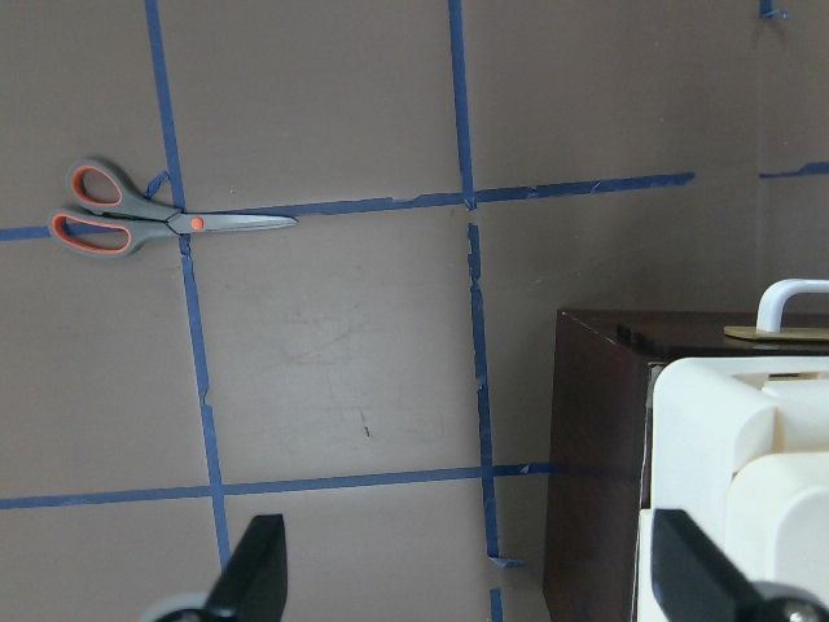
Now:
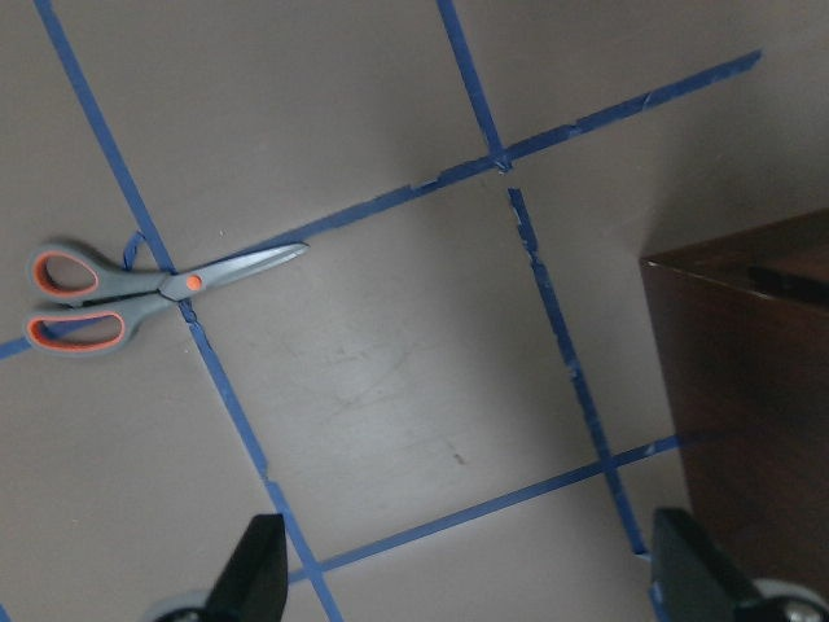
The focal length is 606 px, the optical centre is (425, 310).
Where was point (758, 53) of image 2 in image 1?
[692, 175]
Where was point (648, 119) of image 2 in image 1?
[592, 202]
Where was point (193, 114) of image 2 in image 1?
[237, 92]
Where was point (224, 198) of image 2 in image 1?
[242, 164]
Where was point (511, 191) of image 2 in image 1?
[470, 225]
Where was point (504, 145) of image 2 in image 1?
[475, 189]
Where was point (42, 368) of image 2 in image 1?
[52, 255]
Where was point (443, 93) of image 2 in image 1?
[437, 134]
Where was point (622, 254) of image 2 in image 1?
[545, 302]
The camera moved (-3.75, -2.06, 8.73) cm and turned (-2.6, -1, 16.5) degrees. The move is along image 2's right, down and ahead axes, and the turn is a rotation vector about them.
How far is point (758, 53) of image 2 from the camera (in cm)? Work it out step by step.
In image 1: (692, 175)
Lens distortion: small
Without the rotation = (692, 175) rotated by (2.6, 1, -16.5) degrees = (654, 71)
Shift in x = 654 - 758 = -104 px
Pixels from centre = 654 - 425 = 229 px
Depth = (focal length * move right - pixels from centre * move ahead) / shift = (606 * (-3.75) - 229 * 8.73) / (-104) = (-2272.5 - 1999.17) / (-104) = -4271.67 / (-104) = 41.1 cm
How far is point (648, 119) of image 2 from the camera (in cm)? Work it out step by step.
In image 1: (592, 202)
Lens distortion: small
Without the rotation = (592, 202) rotated by (2.6, 1, -16.5) degrees = (563, 128)
Shift in x = 563 - 648 = -85 px
Pixels from centre = 563 - 425 = 138 px
Depth = (focal length * move right - pixels from centre * move ahead) / shift = (606 * (-3.75) - 138 * 8.73) / (-85) = (-2272.5 - 1204.74) / (-85) = -3477.24 / (-85) = 40.9 cm
